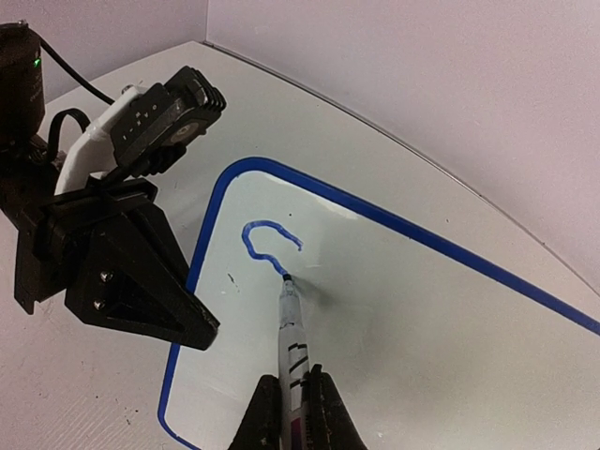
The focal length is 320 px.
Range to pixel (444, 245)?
around 116 mm
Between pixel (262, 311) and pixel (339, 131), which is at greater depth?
pixel (339, 131)
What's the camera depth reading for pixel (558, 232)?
around 433 mm
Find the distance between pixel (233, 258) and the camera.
around 140 mm
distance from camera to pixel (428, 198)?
around 437 mm
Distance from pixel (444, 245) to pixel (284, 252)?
around 65 mm
